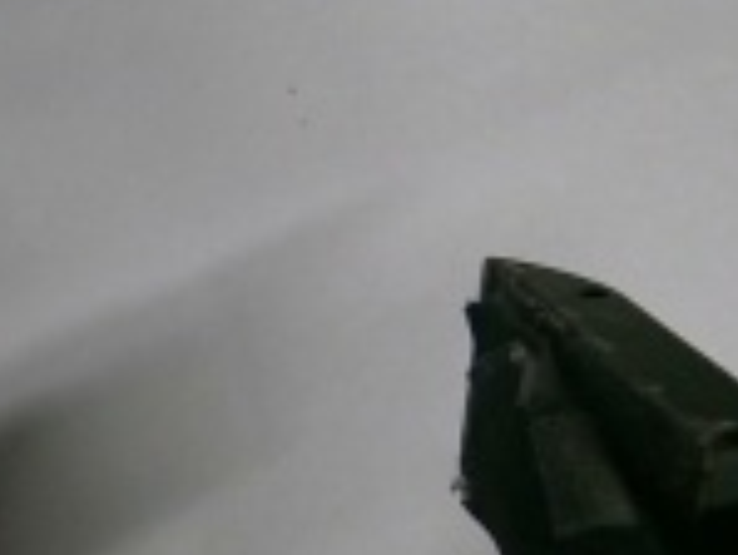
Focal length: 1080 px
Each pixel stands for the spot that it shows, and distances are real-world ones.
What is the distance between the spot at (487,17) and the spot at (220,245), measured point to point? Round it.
Around 6 cm
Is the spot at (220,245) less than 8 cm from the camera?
No
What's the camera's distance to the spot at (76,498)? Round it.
Around 13 cm
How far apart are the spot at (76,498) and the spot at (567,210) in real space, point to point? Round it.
Around 9 cm
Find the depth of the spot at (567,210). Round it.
Around 17 cm
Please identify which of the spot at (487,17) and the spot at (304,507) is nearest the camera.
The spot at (304,507)
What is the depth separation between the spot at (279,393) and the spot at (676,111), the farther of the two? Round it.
Around 5 cm
